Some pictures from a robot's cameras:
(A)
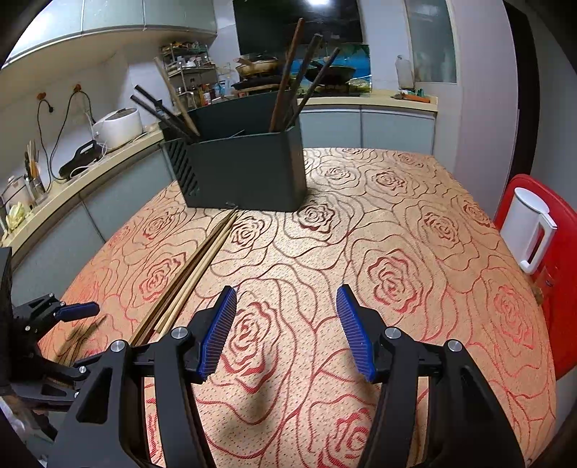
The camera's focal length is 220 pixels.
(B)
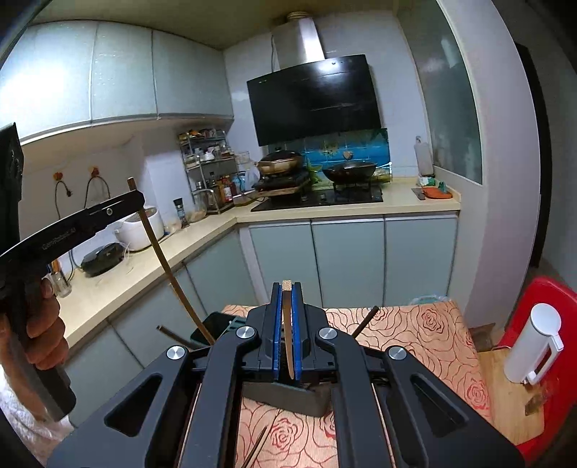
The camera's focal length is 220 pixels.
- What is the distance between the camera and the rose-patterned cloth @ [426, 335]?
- 15.0 inches.
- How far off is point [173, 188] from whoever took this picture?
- 50.1 inches.
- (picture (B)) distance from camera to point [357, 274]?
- 44.4 inches.
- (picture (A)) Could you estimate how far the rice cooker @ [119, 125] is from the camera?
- 30.7 inches.
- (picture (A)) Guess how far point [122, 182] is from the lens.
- 25.3 inches.
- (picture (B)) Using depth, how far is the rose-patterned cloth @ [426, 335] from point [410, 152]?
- 50.4 inches.
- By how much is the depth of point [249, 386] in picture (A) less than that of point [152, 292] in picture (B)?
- 23.2 inches.
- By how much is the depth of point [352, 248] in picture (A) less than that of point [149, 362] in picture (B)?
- 16.0 inches.
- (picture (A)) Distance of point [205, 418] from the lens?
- 4.4 inches.
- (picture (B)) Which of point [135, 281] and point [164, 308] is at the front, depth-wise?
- Point [135, 281].
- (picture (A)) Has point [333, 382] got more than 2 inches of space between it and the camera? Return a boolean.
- True
